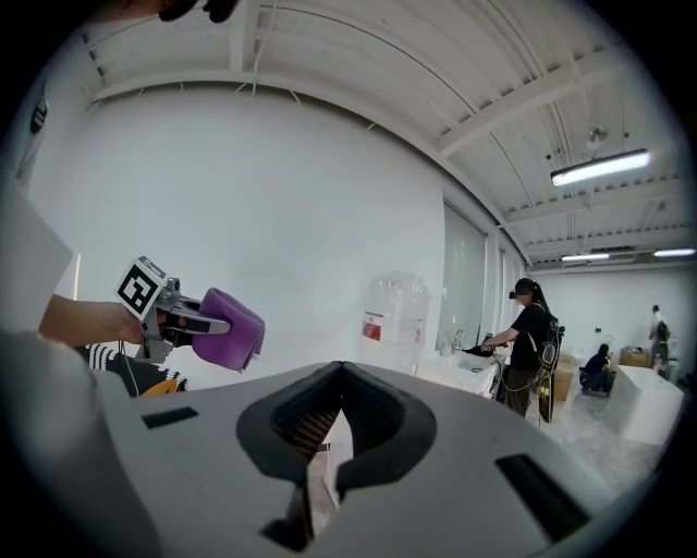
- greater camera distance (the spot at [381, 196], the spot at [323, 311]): spot at [381, 196]
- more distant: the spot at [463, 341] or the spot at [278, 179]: spot at [463, 341]
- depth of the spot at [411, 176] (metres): 1.31
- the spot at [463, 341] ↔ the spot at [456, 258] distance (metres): 0.96
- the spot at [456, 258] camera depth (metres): 1.75
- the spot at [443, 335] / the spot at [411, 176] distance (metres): 1.63
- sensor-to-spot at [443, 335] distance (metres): 1.56
